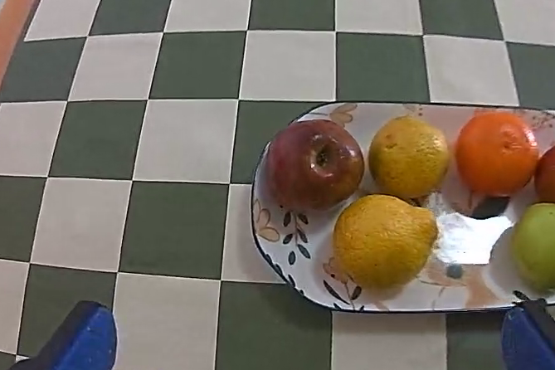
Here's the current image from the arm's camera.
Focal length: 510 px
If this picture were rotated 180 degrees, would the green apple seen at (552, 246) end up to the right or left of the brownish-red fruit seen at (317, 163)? left
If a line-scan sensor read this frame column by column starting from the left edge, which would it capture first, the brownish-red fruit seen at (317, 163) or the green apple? the brownish-red fruit
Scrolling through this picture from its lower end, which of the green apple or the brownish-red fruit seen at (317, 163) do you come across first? the green apple
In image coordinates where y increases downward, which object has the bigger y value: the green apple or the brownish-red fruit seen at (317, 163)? the green apple
